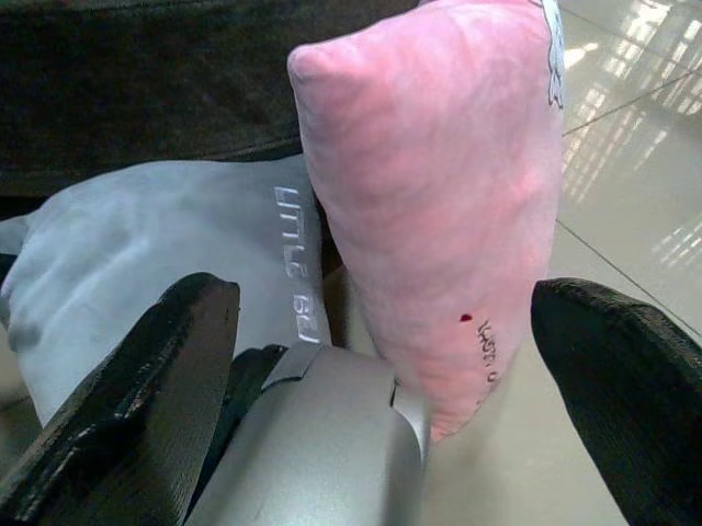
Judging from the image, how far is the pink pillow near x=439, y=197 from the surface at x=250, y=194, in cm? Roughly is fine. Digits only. 14
